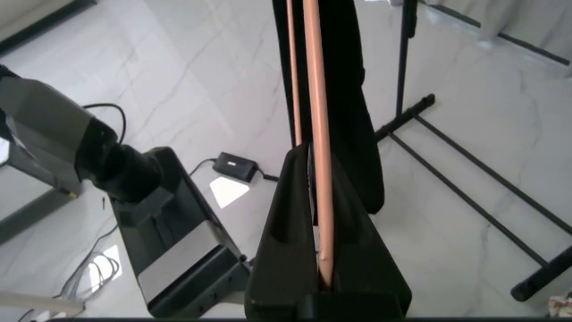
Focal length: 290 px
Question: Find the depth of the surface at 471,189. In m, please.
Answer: 1.065 m

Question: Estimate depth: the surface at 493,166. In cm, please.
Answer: 108.5 cm

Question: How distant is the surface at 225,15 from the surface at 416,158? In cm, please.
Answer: 173.3 cm

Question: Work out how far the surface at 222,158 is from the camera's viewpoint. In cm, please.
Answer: 139.2 cm

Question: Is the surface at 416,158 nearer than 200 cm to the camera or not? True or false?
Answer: True

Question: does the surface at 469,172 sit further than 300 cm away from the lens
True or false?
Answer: False

